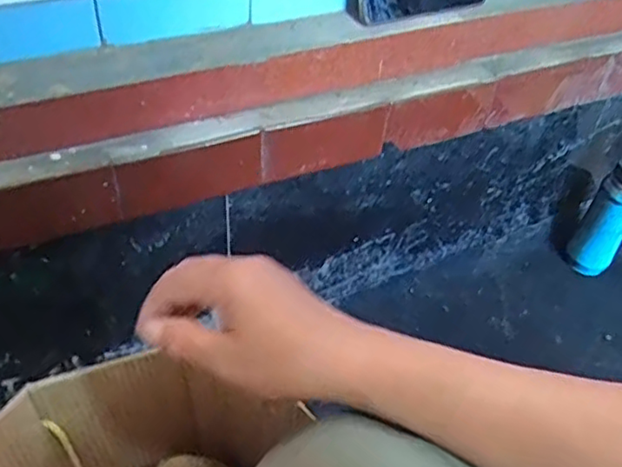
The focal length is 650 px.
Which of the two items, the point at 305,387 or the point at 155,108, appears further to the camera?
the point at 155,108

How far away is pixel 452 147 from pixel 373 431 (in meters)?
0.56

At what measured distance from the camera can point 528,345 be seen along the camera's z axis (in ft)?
3.24

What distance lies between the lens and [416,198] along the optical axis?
2.930 ft

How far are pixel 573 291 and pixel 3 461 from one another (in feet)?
2.85

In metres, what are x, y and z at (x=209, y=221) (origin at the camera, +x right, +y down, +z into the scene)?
(-0.116, -0.014, 0.756)

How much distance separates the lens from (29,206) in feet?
1.96

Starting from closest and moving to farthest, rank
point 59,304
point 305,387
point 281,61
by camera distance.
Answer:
point 305,387
point 281,61
point 59,304

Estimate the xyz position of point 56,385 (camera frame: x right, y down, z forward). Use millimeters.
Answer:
(-188, 113, 496)

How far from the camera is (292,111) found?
0.66 m

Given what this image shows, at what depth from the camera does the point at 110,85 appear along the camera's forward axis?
582 mm

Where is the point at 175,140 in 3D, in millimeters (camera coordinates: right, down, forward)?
(-129, -89, 623)

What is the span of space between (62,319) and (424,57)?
0.51m

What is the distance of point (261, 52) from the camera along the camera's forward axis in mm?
621

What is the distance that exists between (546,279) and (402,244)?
283 millimetres

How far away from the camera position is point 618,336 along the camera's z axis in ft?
3.26

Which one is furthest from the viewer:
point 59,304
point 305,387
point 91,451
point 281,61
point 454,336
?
point 454,336

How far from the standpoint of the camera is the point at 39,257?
689 mm

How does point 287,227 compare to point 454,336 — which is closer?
point 287,227

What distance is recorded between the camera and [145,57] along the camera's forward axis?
603 millimetres

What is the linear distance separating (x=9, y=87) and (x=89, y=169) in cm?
9.4

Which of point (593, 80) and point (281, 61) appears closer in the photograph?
point (281, 61)

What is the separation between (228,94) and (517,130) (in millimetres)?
416
